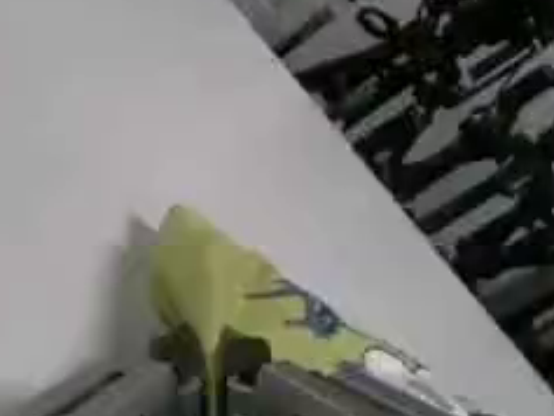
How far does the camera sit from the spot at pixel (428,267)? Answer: 611 mm
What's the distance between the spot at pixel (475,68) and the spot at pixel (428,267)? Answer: 590 mm
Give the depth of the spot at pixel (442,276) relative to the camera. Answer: 634 mm
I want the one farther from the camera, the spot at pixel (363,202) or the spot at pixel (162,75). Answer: the spot at pixel (363,202)
